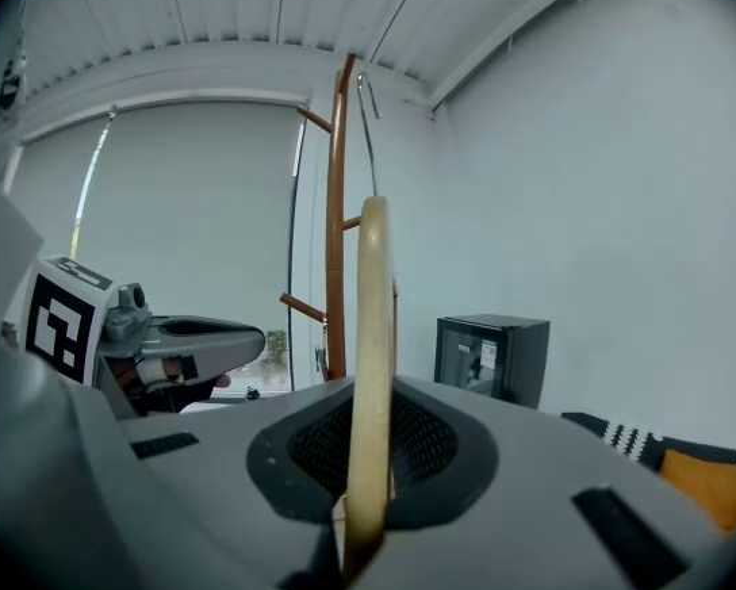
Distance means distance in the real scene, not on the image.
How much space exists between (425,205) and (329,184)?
117.0 centimetres

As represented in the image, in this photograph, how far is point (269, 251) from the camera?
1.247 m

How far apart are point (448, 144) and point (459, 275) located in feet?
3.448

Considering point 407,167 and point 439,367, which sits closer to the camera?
point 439,367

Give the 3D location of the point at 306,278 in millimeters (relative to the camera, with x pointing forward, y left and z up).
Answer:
(1101, 340, 91)

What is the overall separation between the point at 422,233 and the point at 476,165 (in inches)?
24.02

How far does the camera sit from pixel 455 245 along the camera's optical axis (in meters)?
1.368

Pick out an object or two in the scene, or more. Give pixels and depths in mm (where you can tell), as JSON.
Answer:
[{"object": "coat stand", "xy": [340, 236], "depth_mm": 364}, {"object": "hanger", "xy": [372, 344]}]

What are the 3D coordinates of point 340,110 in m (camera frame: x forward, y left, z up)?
(0.343, 0.064, 0.399)

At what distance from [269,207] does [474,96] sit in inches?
67.00

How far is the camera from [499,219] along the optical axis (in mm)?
1027

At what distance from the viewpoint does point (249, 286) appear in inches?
47.82

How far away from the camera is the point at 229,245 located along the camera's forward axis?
115.0 cm

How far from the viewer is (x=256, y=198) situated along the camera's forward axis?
1189 mm

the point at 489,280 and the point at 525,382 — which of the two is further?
the point at 489,280

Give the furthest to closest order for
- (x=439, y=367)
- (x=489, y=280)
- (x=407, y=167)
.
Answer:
(x=407, y=167) > (x=489, y=280) > (x=439, y=367)

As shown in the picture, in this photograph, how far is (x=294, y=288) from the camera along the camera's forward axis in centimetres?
108.7

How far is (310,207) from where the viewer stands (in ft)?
3.564
